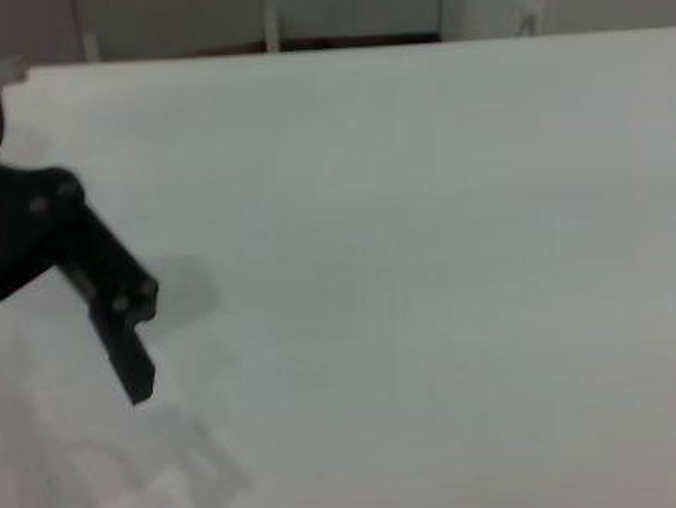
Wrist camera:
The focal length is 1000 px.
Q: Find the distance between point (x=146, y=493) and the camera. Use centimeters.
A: Approximately 38.5 centimeters.
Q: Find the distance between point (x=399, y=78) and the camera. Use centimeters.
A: Approximately 65.3 centimeters.
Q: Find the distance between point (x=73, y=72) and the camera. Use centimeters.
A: Approximately 64.7 centimeters.
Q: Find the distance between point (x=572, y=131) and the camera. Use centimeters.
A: Approximately 60.7 centimeters.
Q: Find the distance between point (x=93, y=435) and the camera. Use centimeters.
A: Approximately 40.8 centimeters.
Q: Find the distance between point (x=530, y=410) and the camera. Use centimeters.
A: Approximately 42.4 centimeters.
